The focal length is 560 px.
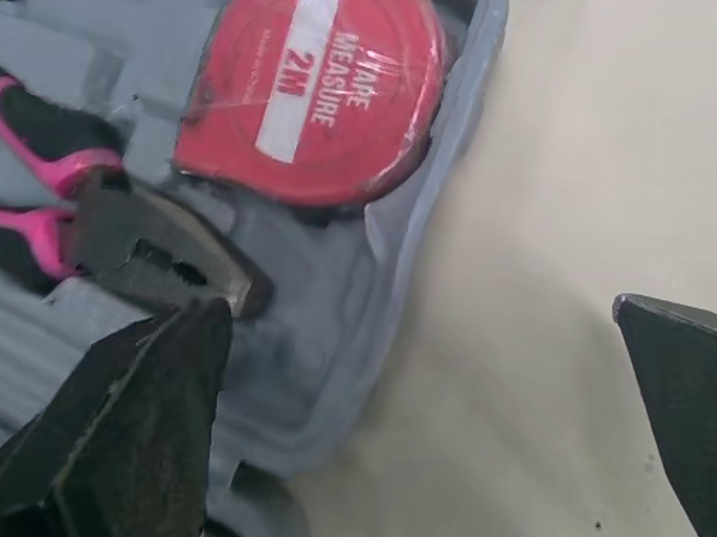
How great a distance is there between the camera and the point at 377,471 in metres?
0.128

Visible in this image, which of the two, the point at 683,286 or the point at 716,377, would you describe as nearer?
the point at 716,377

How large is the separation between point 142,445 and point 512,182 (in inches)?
3.84

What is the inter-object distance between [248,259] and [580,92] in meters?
0.088

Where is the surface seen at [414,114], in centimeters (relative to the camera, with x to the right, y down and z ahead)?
(1.1, -3.1, 11.1)

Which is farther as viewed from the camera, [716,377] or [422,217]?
[422,217]

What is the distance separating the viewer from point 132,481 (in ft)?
0.205

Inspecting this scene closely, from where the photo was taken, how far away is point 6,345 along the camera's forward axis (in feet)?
0.451

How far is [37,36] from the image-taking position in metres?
0.159

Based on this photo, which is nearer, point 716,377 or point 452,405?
point 716,377

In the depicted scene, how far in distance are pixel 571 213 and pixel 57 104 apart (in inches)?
5.27

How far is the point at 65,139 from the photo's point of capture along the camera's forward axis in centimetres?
14.1

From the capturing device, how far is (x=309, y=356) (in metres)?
0.130

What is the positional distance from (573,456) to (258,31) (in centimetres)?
11.5

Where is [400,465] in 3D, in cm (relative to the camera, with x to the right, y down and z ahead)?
(0.9, 4.5, 12.7)

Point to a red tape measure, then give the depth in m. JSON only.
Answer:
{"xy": [311, 77], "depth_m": 0.118}

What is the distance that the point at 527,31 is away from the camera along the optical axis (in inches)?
5.24

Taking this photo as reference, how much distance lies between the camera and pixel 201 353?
3.43 inches
